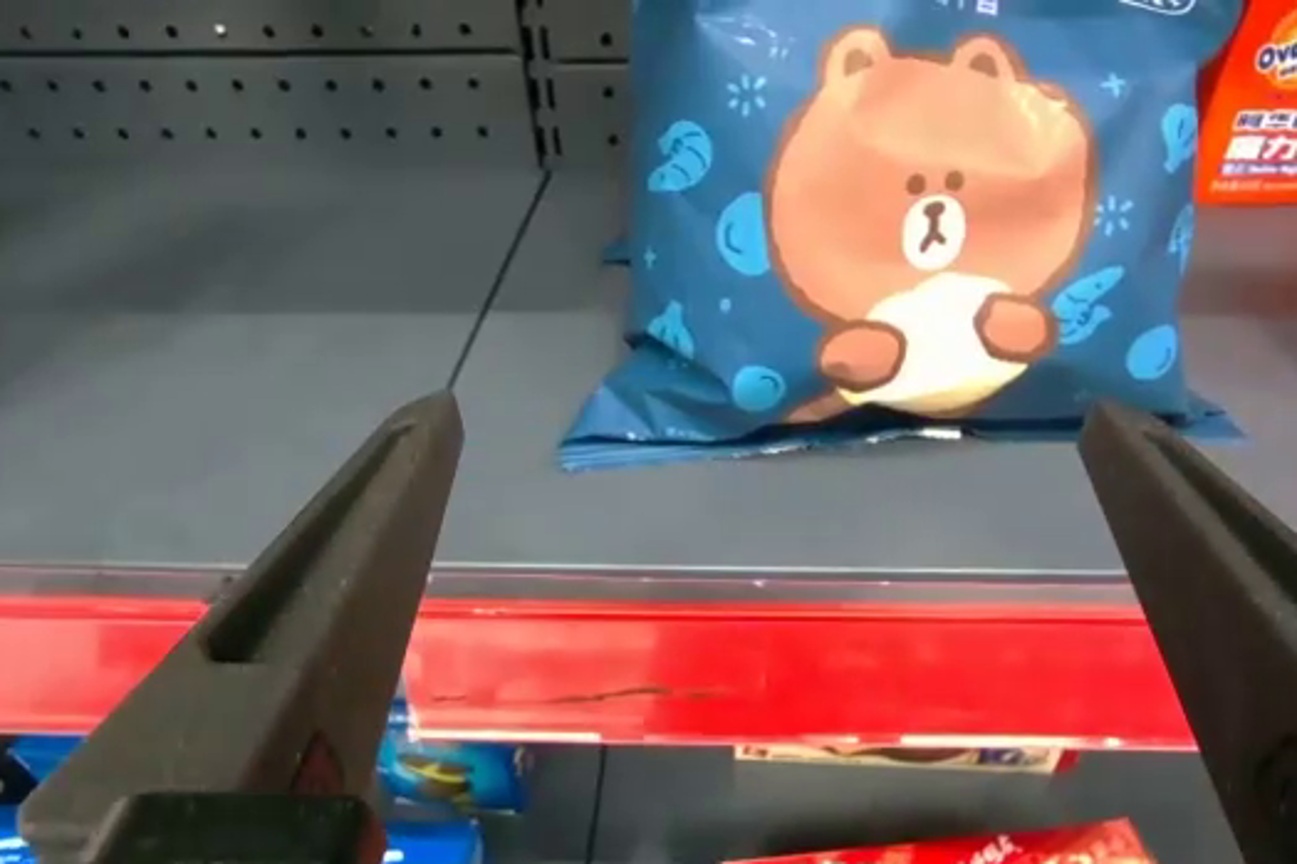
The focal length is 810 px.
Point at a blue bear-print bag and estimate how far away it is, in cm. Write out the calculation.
Position in the image: (924, 224)
Edge pixels: (629, 233), (1191, 233)
Size in the image = 1191 − 629 = 562 px
True size ≈ 14.7 cm
Distance from the camera = focal length × true size / size in the image = 810 × 14.7 / 562 = 21.2 cm
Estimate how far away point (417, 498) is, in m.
0.105
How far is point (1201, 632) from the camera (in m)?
0.092
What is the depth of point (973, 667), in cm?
19.7
